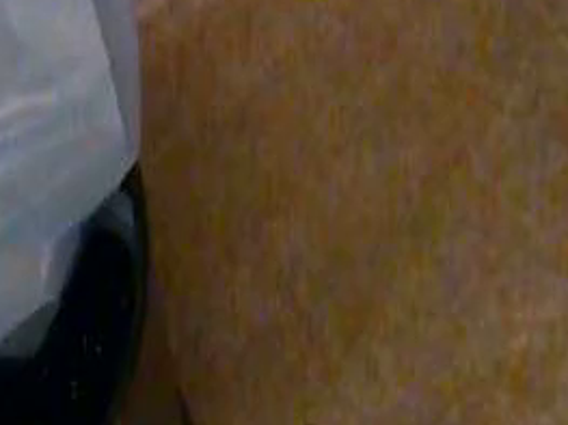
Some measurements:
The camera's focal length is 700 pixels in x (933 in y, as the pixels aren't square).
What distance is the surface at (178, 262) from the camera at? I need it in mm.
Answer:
506 mm
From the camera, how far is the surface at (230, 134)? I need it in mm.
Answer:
533 mm
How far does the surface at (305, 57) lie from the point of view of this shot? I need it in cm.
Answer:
54.5 cm
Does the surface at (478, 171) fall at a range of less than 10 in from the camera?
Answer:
No
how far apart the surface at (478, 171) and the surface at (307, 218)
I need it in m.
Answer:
0.112 m
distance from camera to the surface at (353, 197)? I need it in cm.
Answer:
50.4 cm
